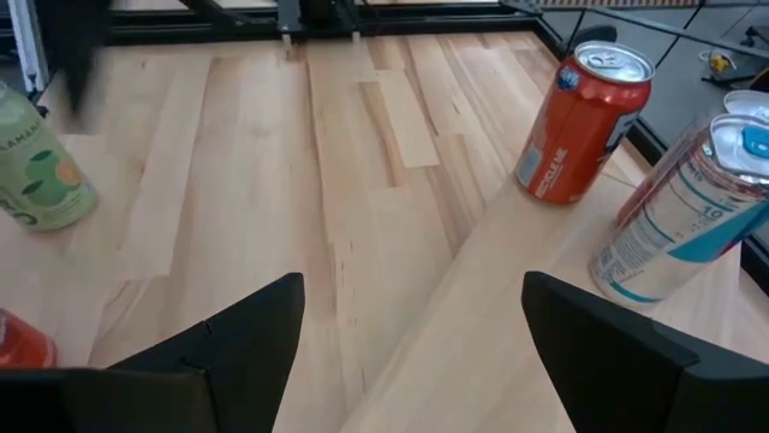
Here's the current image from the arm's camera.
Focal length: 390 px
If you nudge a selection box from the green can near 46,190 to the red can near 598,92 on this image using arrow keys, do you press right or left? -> Right
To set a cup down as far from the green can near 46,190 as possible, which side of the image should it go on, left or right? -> Right
